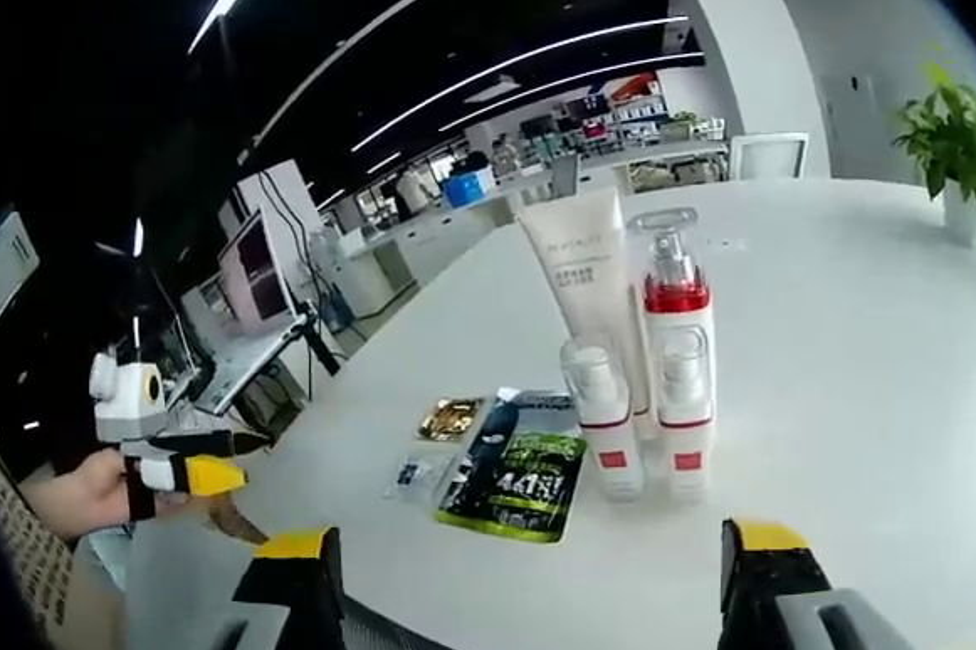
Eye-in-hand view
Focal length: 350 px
**Hey, how wide's the shorter red-and-white bottle at (593,377)?**
roughly 29 mm

**What's the straight distance from the shorter red-and-white bottle at (593,377) over to the white tube at (575,234)?**
roughly 81 mm

**I'd like the distance from the camera to the white tube at (575,234).**
roughly 185 mm

